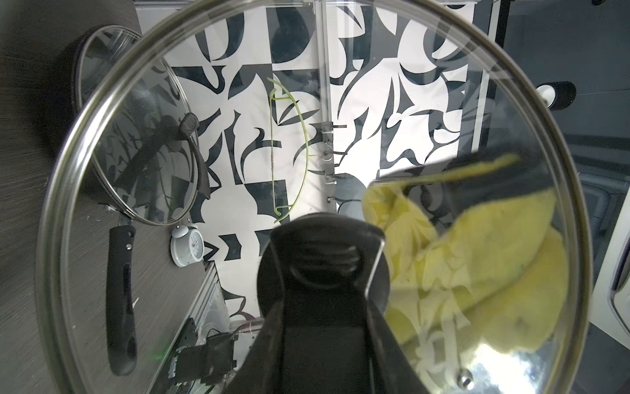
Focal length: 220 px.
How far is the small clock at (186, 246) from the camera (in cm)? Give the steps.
Actual size ≈ 9.4 cm
Opposite edges: (184, 226), (188, 264)
Size in the image = √((188 − 184)² + (264 − 226)²) = 38 px
Distance from the camera = focal length × actual size / size in the image = 220 × 9.4 / 38 = 54.4 cm
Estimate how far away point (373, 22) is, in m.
0.655
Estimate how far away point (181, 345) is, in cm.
53.5
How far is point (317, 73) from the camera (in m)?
0.659
